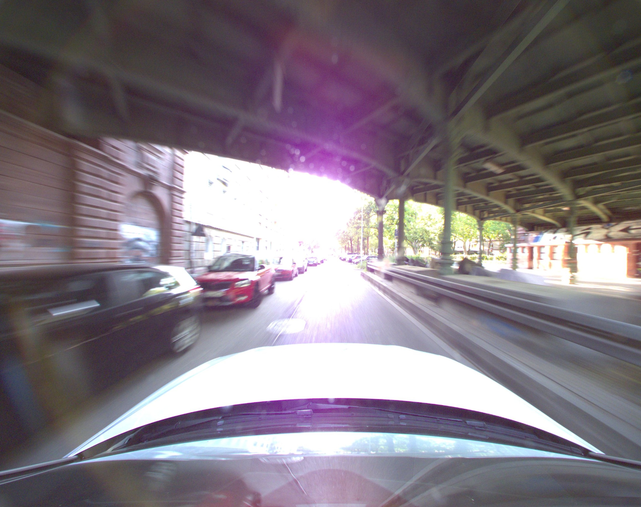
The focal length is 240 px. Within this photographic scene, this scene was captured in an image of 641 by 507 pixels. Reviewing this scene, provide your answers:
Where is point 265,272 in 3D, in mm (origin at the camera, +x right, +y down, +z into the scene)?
(-2042, 696, 8289)

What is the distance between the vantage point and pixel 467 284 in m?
4.30

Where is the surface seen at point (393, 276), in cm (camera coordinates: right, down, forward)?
(260, 91, 916)

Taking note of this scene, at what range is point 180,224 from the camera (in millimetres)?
11468

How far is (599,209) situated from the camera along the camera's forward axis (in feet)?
62.2

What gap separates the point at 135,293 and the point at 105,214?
6.01 metres

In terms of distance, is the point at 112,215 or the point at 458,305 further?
the point at 112,215

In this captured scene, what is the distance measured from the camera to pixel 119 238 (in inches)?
322

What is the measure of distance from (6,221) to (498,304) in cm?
999

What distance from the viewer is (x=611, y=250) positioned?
18.1 meters

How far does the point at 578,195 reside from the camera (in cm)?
1348

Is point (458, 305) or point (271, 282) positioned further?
point (271, 282)

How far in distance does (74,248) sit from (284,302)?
6.09 metres

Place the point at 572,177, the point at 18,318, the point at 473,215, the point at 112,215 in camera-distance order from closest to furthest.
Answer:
1. the point at 18,318
2. the point at 112,215
3. the point at 572,177
4. the point at 473,215

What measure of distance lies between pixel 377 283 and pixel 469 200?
539 inches

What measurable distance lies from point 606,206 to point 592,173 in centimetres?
1202

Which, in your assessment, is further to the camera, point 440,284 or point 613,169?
point 613,169

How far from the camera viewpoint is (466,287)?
4.18 metres

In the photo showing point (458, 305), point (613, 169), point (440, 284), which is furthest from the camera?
point (613, 169)

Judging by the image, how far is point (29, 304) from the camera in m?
2.93

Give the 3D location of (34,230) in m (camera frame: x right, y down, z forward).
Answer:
(-7.18, -0.52, 5.93)

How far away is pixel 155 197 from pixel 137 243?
2039mm

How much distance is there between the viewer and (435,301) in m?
5.88
